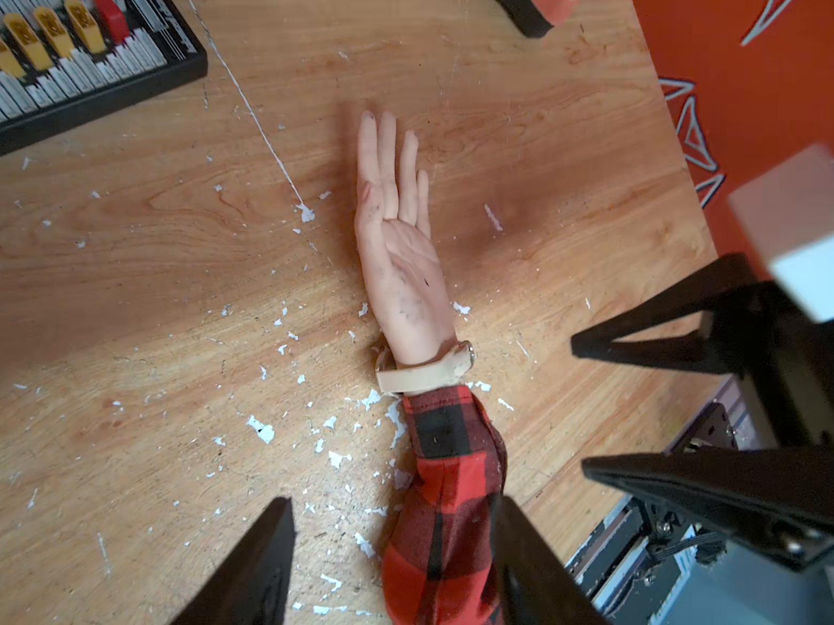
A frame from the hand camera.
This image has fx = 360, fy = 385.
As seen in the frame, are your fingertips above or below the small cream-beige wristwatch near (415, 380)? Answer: The fingertips appear below the small cream-beige wristwatch near (415, 380) in the frame.
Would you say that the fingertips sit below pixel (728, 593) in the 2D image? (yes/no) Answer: No.
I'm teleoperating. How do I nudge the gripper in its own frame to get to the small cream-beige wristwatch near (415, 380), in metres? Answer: In the tool frame, the offset from the fingertips to the small cream-beige wristwatch near (415, 380) is 0.016 m to the right, 0.060 m down and 0.133 m forward.
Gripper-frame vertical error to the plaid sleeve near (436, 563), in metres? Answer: The gripper's vertical error to the plaid sleeve near (436, 563), expressed in its own frame, is 0.141 m down.
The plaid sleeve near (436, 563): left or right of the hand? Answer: The plaid sleeve near (436, 563) lies to the gripper's right.
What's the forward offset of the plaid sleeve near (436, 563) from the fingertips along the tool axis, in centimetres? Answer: The gripper's remaining advance to be level with the plaid sleeve near (436, 563) is 6.9 cm.
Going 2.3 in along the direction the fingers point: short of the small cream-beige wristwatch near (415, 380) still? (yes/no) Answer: Yes
